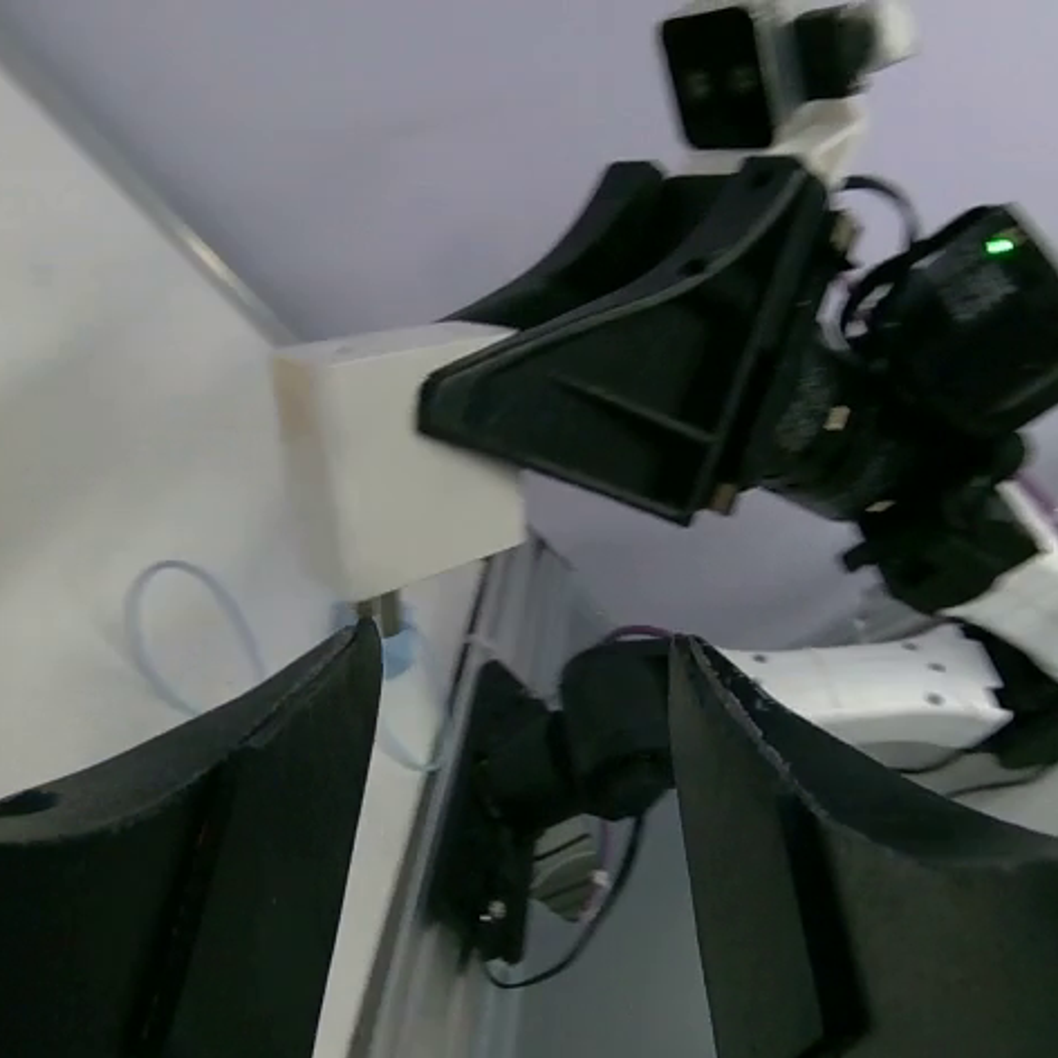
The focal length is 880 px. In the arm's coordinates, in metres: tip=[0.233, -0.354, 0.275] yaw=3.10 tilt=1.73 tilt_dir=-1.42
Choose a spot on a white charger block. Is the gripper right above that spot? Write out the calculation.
White charger block: at (393, 505)
Where the gripper would land: left of the picture
Error right in the picture ≈ -0.014 m (measured parallel to the ground, though from here the point appears right of the landing spot)
Error up in the picture ≈ 0.057 m
Picture right, in the arm's axes = (cos(yaw), sin(yaw)) = (cos(3.10), sin(3.10)) = (-0.999, 0.042)
Picture up, in the arm's axes = (-sin(yaw), cos(yaw)) = (-0.042, -0.999)
Move = error right · picture right + error up · picture up = -0.014 · (-0.999, 0.042) + 0.057 · (-0.042, -0.999) = (0.012, -0.058) m
Goal = tip + move = (0.233, -0.354) + (0.012, -0.058) = (0.245, -0.412) m
Distance to move = √(0.012² + (-0.058)²) = 0.059 m
Lined up (within 0.02 m)? 0.059 ≥ 0.02, so no
